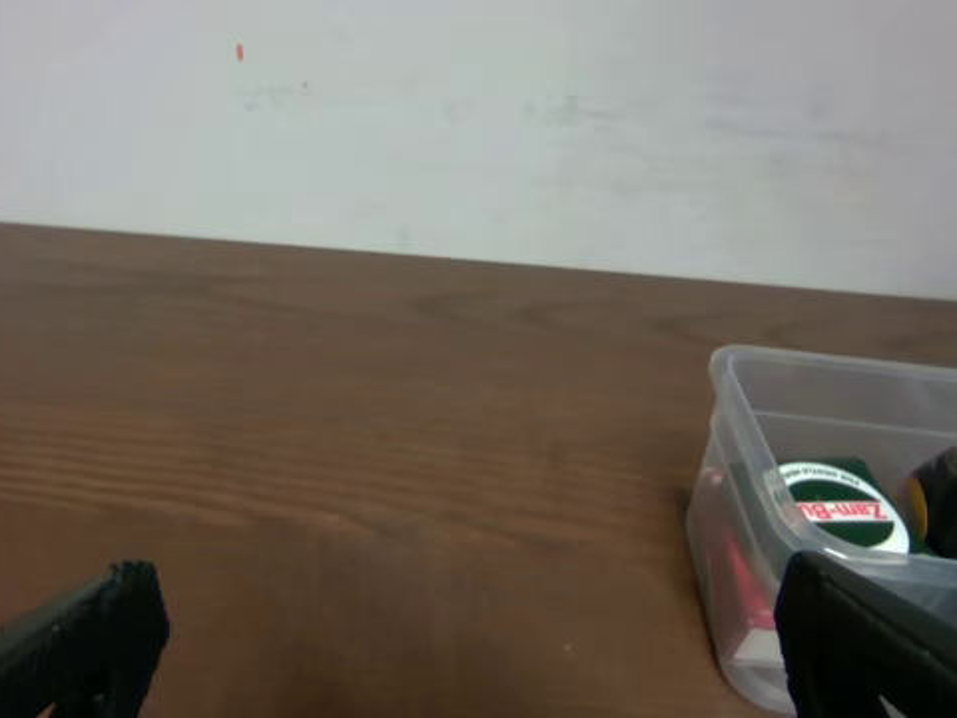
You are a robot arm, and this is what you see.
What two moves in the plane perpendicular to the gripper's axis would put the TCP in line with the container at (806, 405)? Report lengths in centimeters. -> right: 17.0 and down: 8.5
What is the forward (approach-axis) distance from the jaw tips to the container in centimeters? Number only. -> 20.0
